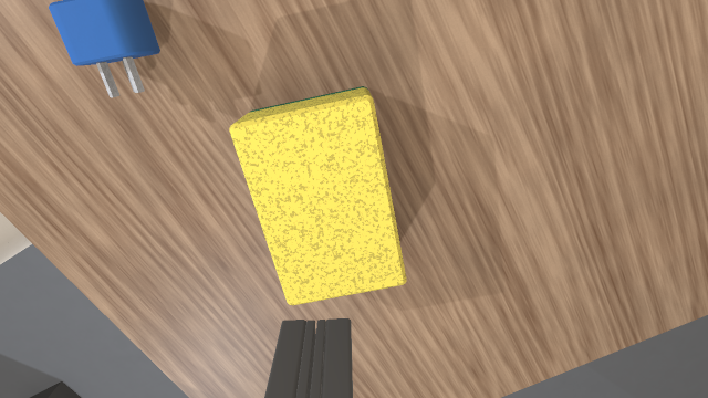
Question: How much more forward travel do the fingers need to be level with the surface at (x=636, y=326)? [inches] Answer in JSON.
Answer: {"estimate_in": 4.9}

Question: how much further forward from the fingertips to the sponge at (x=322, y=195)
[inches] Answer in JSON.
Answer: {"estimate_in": 3.2}

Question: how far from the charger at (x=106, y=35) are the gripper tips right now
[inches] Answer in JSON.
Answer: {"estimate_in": 6.1}

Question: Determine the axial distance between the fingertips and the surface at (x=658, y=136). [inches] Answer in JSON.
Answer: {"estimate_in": 4.8}

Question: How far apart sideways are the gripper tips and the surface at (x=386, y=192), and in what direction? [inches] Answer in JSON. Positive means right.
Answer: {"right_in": 1.1}

